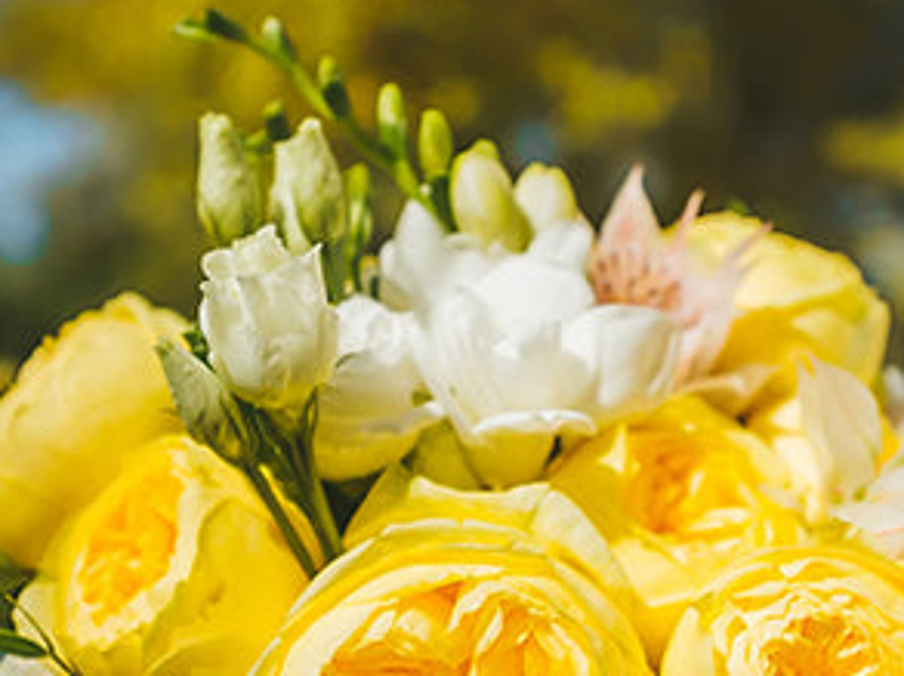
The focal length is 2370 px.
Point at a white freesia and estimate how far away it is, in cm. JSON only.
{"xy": [522, 341], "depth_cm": 47.1}
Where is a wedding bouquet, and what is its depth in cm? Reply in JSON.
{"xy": [516, 643], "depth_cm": 44.5}
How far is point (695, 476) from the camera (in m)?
0.486
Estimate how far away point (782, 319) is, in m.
0.519
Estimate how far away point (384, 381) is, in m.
0.471
